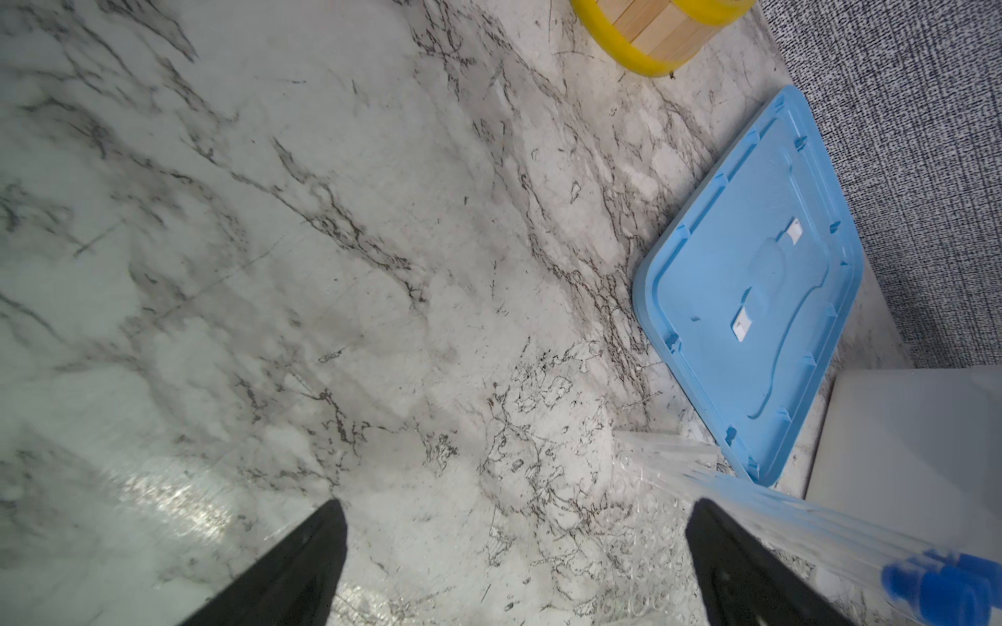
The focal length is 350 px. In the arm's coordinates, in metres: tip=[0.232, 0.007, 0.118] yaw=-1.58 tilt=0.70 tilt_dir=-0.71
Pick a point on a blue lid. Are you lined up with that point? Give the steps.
Blue lid: at (746, 283)
Spot straight below the gripper: (414, 428)
Gap right in the image ≈ 0.307 m
Gap up in the image ≈ 0.095 m
Image right, in the arm's axes = (cos(yaw), sin(yaw)) = (cos(-1.58), sin(-1.58)) = (-0.009, -1.000)
Image up, in the arm's axes = (-sin(yaw), cos(yaw)) = (1.000, -0.009)
Move = gap right × image right + gap up × image up = 0.307 × (-0.009, -1.000) + 0.095 × (1.000, -0.009) = (0.092, -0.308) m
New position = tip + move = (0.232, 0.007) + (0.092, -0.308) = (0.324, -0.301) m
Length of the move = √(0.092² + (-0.308)²) = 0.321 m
Lined up (within 0.02 m)? 0.321 ≥ 0.02, so no
